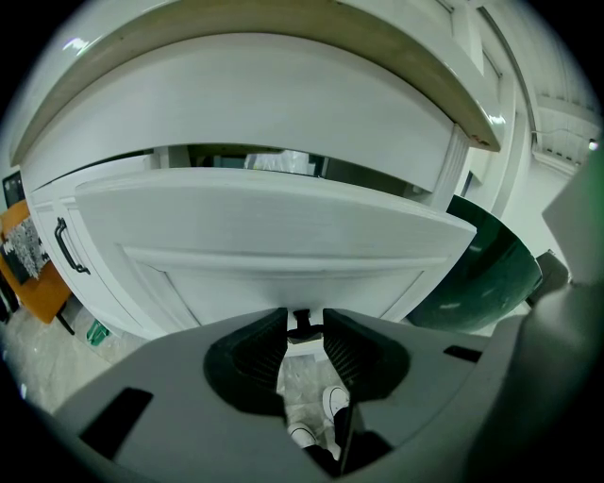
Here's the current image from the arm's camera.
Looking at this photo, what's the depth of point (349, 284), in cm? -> 9.7 centimeters
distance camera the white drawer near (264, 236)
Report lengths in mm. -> 71 millimeters
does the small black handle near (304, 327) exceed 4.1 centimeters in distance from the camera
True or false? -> true
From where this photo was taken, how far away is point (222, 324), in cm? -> 6.5 centimeters
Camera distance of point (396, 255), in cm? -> 9.1 centimeters
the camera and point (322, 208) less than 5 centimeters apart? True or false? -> false
